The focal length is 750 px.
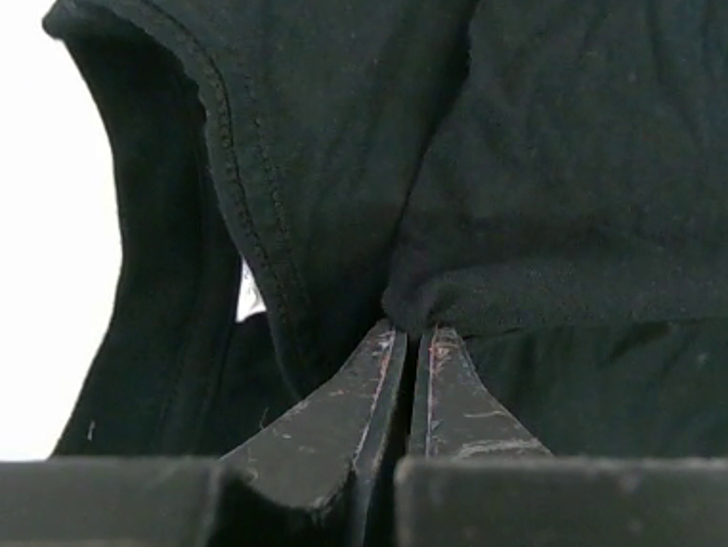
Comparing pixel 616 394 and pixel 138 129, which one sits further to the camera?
pixel 616 394

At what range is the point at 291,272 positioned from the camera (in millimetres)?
162

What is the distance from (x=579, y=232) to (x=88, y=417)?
12.9 centimetres

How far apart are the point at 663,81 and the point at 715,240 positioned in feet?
0.162

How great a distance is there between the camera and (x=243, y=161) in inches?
6.00

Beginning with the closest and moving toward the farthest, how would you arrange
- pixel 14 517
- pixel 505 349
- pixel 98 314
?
pixel 14 517 → pixel 98 314 → pixel 505 349

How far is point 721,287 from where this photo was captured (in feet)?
0.703

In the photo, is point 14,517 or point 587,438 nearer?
point 14,517

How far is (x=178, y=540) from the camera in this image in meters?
0.035

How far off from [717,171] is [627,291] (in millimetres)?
46

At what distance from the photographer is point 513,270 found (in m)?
0.186

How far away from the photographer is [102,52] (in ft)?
0.539

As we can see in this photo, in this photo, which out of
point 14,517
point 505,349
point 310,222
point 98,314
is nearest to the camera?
point 14,517

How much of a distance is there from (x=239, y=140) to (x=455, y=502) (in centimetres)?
12.7

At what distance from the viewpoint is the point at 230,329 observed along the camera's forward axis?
19.0 centimetres

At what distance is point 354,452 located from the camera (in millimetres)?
85

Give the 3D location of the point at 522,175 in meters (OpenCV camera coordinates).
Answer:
(0.041, -0.025, 0.189)

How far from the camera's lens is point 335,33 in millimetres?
175

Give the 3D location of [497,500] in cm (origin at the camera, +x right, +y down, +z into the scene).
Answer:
(0.6, 1.0, 3.3)

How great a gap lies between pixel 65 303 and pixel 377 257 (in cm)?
7.5

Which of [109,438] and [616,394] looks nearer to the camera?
[109,438]

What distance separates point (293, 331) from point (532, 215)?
0.229ft

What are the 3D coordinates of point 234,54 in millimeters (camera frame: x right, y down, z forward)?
(-26, -45, 155)
